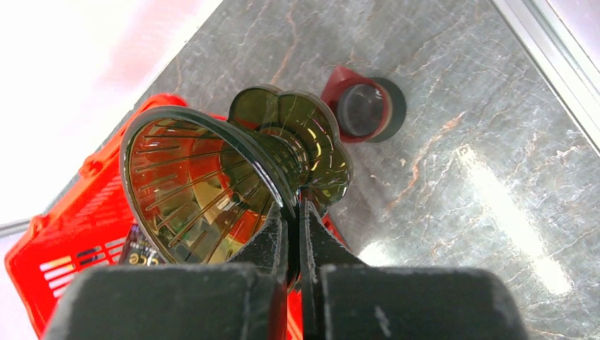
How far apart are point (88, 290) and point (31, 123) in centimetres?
70.2

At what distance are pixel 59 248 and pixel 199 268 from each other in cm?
62.4

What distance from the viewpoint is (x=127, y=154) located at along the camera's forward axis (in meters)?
0.153

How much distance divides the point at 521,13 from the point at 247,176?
38.8cm

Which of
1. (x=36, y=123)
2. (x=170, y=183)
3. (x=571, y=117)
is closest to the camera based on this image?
(x=170, y=183)

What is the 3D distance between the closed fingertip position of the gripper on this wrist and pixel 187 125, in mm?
71

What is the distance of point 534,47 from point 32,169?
3.078 feet

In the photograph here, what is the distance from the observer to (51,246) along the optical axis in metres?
0.495

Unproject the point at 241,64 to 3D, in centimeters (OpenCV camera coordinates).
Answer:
(-9.6, -17.9, 51.1)

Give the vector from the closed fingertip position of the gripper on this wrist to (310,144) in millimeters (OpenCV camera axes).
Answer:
(9, -33, 30)

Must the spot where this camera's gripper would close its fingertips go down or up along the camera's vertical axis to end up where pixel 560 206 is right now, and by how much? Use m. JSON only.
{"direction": "down", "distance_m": 0.026}

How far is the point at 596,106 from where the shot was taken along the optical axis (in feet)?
1.117

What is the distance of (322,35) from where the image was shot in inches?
17.61

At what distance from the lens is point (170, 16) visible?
50.3 centimetres

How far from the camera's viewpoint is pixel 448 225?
420 millimetres

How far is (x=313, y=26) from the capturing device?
451 millimetres

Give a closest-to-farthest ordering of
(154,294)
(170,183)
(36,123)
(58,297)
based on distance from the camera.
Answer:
(154,294) → (170,183) → (58,297) → (36,123)

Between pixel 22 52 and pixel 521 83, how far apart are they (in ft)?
2.152

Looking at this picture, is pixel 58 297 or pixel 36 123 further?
pixel 36 123

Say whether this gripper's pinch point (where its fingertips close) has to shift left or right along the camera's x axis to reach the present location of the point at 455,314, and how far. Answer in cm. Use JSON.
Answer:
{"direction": "right", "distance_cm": 1.8}

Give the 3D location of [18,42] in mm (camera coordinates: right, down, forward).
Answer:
(-375, -172, 405)

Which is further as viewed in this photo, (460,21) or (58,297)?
(58,297)

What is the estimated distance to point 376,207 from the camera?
45.8 cm

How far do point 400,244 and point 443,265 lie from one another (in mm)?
65

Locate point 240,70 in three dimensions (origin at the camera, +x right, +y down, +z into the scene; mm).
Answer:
(-99, -169, 515)

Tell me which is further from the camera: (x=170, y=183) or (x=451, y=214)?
(x=451, y=214)

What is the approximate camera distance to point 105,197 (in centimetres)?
41.8
